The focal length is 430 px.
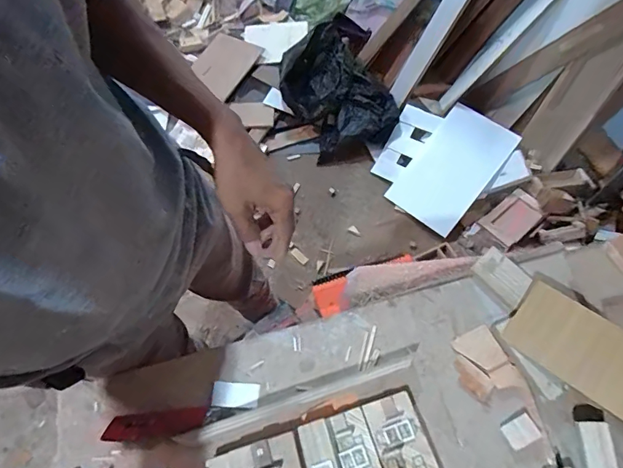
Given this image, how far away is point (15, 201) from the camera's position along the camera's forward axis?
232 mm

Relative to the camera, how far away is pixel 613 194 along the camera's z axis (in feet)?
4.81

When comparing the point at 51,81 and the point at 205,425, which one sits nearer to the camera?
the point at 51,81

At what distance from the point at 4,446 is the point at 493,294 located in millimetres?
1355

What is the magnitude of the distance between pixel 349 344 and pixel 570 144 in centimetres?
142.3

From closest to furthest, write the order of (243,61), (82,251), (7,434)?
(82,251)
(7,434)
(243,61)

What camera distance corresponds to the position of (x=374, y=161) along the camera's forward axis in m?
1.63

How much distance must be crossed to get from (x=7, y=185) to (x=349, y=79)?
1.59 meters

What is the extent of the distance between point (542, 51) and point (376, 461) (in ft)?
5.01

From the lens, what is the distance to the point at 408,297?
66.9 centimetres

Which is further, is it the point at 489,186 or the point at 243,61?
the point at 243,61

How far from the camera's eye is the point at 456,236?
1526 mm

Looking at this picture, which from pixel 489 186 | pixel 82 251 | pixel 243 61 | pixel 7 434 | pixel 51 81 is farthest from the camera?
pixel 243 61

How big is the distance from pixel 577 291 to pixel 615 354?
107 mm

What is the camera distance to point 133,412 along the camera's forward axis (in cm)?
60.5

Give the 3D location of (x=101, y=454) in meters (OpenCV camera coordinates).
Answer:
(-0.276, 0.289, 0.586)

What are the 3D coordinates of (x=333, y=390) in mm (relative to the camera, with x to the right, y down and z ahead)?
(31, 214, 602)

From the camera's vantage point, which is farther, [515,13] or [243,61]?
[243,61]

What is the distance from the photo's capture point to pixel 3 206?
0.743 ft

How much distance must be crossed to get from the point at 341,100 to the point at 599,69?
0.88m

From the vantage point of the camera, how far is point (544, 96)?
63.16 inches

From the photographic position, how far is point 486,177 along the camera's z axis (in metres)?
1.52

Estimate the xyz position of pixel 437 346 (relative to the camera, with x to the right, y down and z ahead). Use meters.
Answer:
(0.184, 0.163, 0.633)
